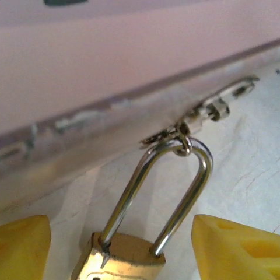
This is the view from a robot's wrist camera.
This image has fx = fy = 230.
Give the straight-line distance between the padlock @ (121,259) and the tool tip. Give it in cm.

1.4cm

